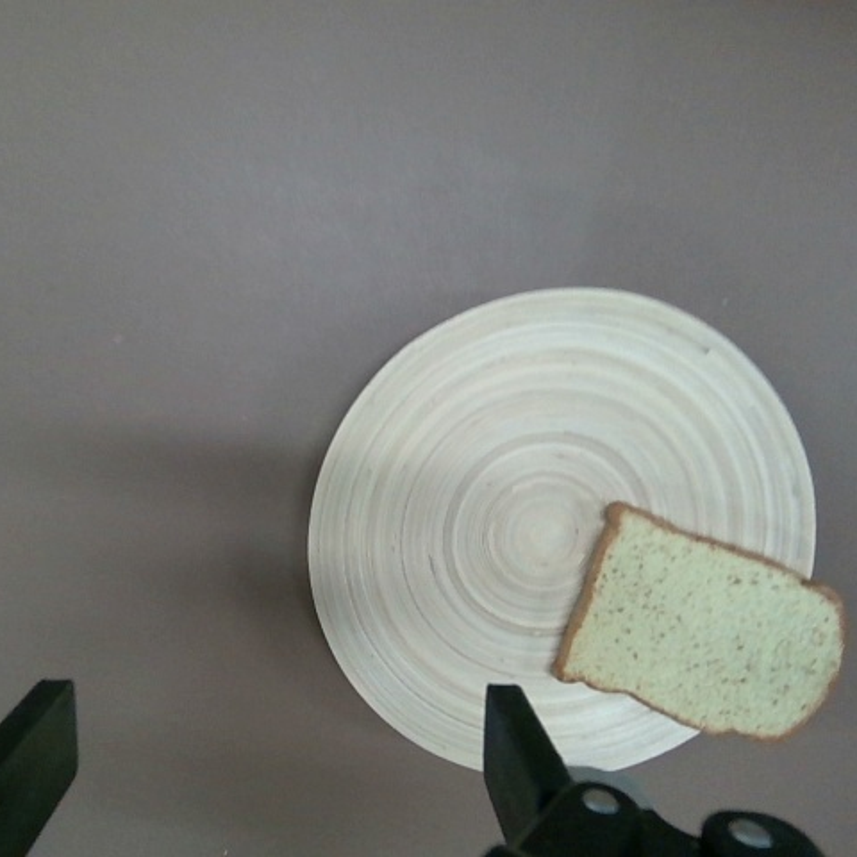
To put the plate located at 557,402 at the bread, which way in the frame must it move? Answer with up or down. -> Down
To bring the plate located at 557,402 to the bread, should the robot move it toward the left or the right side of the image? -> Right
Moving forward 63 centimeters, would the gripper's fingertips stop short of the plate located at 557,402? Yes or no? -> No
